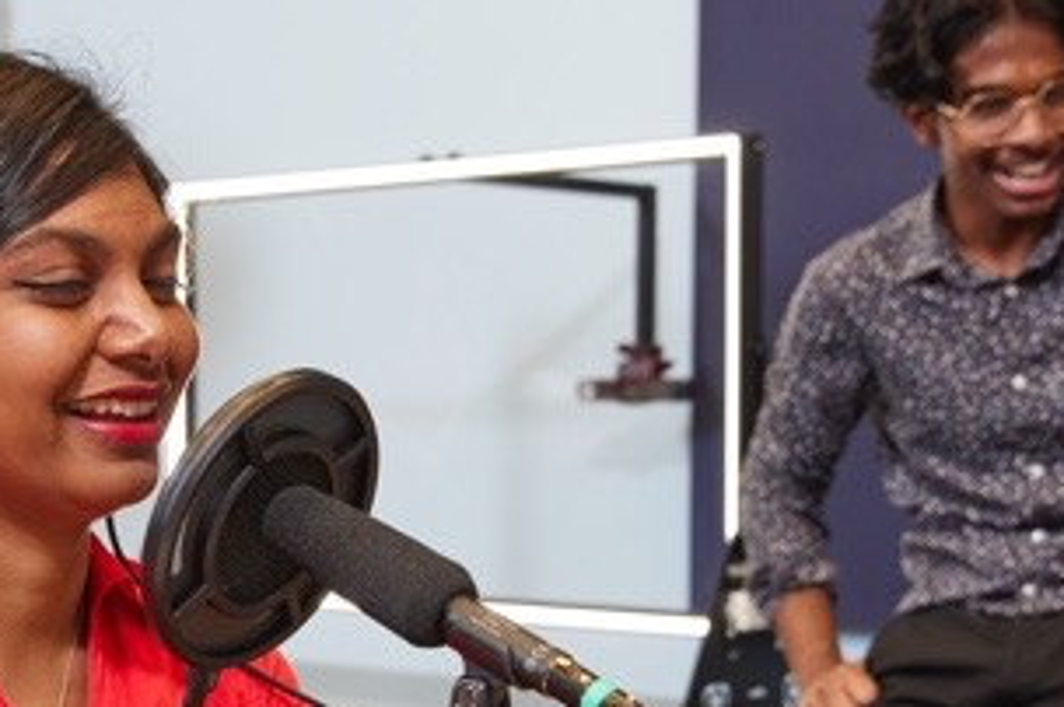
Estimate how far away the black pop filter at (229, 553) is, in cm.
108.6
